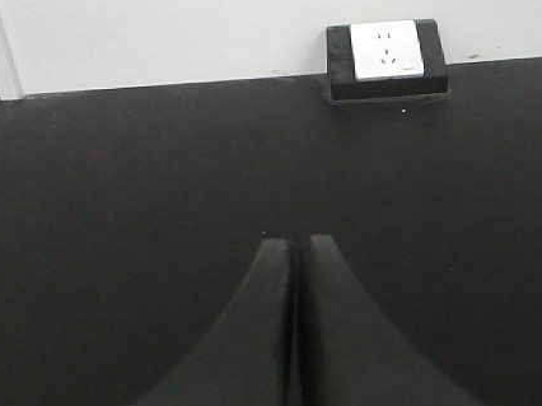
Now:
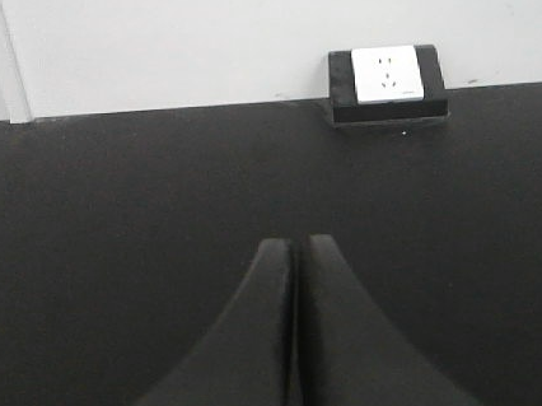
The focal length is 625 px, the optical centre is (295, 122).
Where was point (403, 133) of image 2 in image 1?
[403, 110]
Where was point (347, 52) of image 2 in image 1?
[346, 28]
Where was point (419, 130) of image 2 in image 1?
[419, 108]
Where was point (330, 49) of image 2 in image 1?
[328, 24]
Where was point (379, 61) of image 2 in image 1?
[379, 37]
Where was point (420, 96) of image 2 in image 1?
[420, 72]
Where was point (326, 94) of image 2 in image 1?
[324, 70]
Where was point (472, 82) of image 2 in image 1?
[473, 57]
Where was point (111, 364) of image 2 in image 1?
[107, 354]
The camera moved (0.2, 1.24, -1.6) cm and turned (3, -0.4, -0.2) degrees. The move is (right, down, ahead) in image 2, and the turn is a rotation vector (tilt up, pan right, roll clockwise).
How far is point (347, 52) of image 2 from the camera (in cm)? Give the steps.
Match in image 1: (346, 28)
Lens distortion: small
Without the rotation = (346, 28) rotated by (-3, 0.4, 0.2) degrees = (350, 61)
Shift in y = 61 - 52 = 9 px, too small to triangulate
Estimated depth ≈ 83.5 cm
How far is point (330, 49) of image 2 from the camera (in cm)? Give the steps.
Match in image 1: (328, 24)
Lens distortion: small
Without the rotation = (328, 24) rotated by (-3, 0.4, 0.2) degrees = (332, 57)
Shift in y = 57 - 49 = 8 px, too small to triangulate
Estimated depth ≈ 85.2 cm
